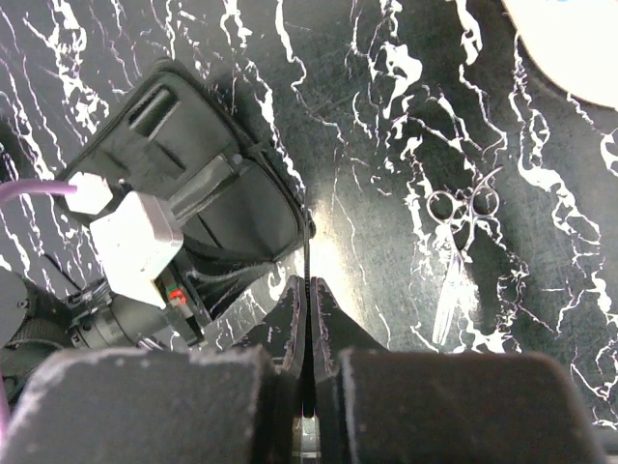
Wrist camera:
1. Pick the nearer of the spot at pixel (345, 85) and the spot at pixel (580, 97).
The spot at pixel (580, 97)
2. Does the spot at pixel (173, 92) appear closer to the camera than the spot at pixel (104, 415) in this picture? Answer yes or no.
No
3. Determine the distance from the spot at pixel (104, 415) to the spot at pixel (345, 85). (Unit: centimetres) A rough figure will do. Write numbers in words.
Thirty-three centimetres
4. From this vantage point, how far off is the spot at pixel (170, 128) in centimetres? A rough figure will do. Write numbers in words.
Thirty-eight centimetres
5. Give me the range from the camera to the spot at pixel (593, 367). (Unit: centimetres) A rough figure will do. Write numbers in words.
Thirty-two centimetres
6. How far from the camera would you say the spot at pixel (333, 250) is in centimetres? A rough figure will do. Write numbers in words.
Thirty-seven centimetres
